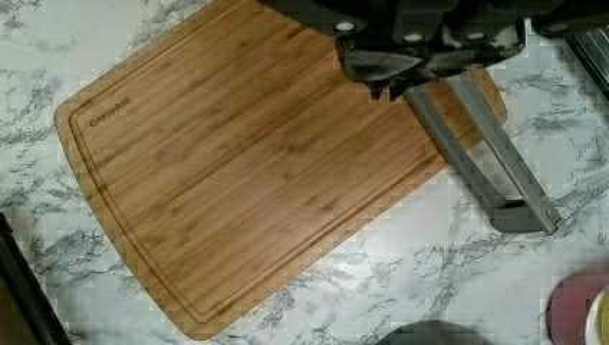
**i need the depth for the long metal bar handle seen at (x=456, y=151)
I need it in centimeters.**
Relative to the camera, the long metal bar handle seen at (x=456, y=151) sits at a depth of 44.0 centimeters.

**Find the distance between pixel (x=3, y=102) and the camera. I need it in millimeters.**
Seen from the camera, pixel (x=3, y=102) lies at a depth of 479 millimeters.

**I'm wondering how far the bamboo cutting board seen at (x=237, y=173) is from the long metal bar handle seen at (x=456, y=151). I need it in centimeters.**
The segment joining the long metal bar handle seen at (x=456, y=151) and the bamboo cutting board seen at (x=237, y=173) has a length of 22.3 centimeters.

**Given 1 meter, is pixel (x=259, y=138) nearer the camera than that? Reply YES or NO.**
YES.

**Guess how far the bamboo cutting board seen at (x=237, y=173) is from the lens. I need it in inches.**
From where the picture was taken, the bamboo cutting board seen at (x=237, y=173) is about 18.2 inches away.

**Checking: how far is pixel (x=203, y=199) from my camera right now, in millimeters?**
Seen from the camera, pixel (x=203, y=199) lies at a depth of 460 millimeters.

